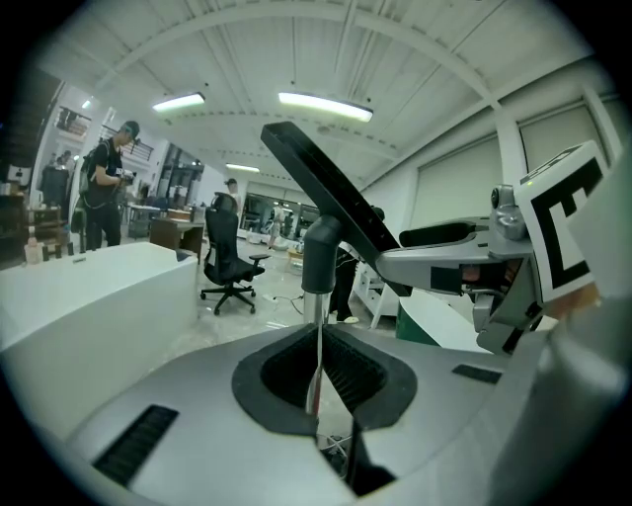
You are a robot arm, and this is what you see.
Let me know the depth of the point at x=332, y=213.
16 cm

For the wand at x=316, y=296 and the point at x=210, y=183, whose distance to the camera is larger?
the point at x=210, y=183

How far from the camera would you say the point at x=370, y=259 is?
17 cm

